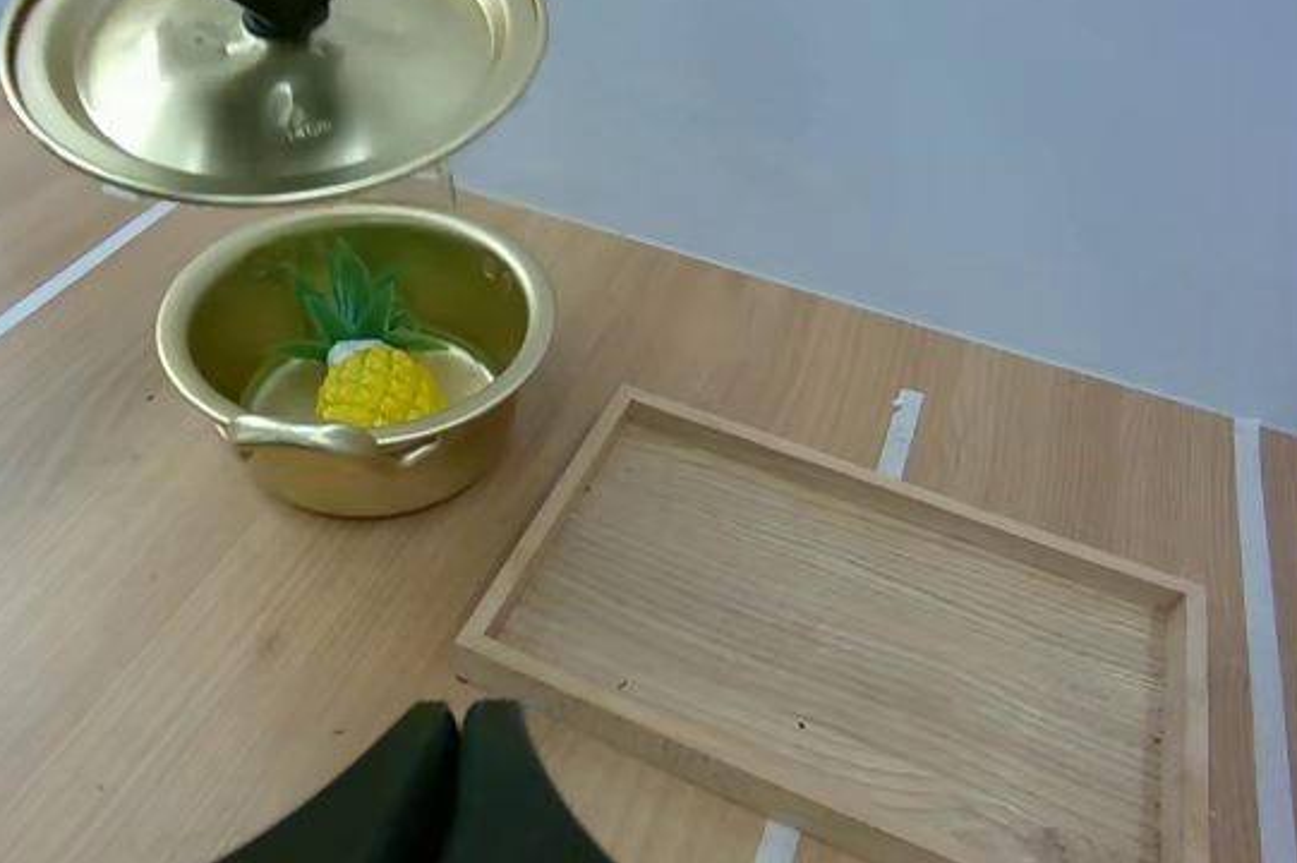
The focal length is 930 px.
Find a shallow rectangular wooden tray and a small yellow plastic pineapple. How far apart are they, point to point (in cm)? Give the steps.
Shallow rectangular wooden tray: pixel (852, 602), depth ≈ 38.0 cm
Small yellow plastic pineapple: pixel (377, 382), depth ≈ 38.3 cm
Offset in the image plane ≈ 21.5 cm
Depth offset = 38.3 - 38.0 = 0.3 cm
Distance = sqrt(offset in the image plane^2 + depth offset^2) = sqrt(21.5^2 + 0.3^2) = 21.5 cm
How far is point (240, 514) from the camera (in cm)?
40.8
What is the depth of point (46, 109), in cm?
27.5
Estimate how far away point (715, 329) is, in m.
0.51
